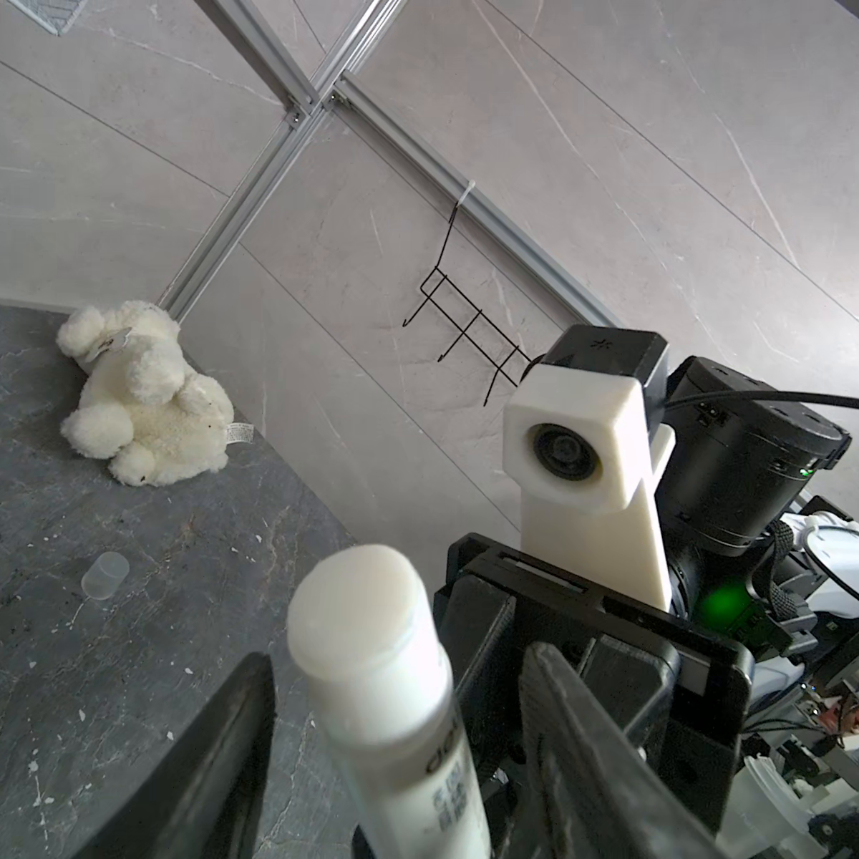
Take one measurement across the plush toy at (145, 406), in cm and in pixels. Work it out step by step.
True span ≈ 20.6 cm
Opposite edges: (141, 302), (149, 483)
Apparent span = √((149 - 141)² + (483 - 302)²) = 181 px
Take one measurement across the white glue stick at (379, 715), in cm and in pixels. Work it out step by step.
True span ≈ 2.2 cm
Opposite edges: (322, 734), (453, 692)
Apparent span = √((453 - 322)² + (734 - 692)²) = 138 px
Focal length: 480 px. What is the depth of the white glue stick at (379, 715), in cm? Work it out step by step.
Distance from the camera = focal length × true span / apparent span = 480 × 2.2 / 138 = 7.7 cm
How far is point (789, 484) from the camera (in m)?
0.184
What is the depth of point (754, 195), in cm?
64.0
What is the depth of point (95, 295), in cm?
70.1
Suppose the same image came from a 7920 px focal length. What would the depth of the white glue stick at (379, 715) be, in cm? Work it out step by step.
Distance from the camera = focal length × true span / apparent span = 7920 × 2.2 / 138 = 126.3 cm
